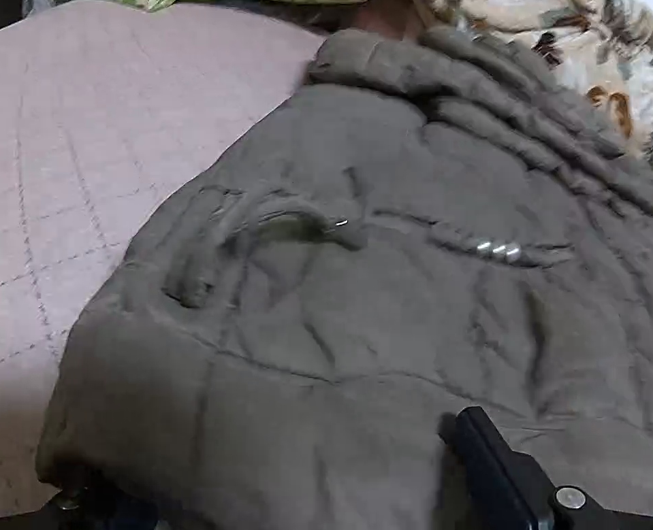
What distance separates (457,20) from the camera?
21.32 inches

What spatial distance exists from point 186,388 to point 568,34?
78.8 cm

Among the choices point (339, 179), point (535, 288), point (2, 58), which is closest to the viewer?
point (535, 288)

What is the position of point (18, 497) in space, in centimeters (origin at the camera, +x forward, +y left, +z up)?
(8.5, 9.2, -6.6)

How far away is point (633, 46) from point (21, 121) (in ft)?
3.464

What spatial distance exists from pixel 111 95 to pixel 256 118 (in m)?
0.120

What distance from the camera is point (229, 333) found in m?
0.119

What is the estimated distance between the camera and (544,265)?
7.96 inches

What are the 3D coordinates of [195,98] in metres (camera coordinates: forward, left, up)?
(0.304, 0.103, 0.133)

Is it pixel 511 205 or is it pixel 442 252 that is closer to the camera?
pixel 442 252

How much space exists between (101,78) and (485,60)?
0.363m

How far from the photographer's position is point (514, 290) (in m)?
0.176

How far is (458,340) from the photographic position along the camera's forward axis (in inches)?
5.73

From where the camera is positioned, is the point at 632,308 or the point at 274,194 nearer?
the point at 274,194

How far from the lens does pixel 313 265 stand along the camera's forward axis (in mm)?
150

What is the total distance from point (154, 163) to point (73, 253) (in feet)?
0.273

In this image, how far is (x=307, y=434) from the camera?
8.9cm

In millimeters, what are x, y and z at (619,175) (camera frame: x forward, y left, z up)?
(342, -294, 97)

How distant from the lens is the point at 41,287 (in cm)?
13.7

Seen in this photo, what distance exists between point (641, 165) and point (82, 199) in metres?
0.527

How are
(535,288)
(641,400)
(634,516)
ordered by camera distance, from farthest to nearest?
(535,288)
(641,400)
(634,516)

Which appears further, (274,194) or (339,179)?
(339,179)

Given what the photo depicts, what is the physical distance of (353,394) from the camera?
10.6 centimetres
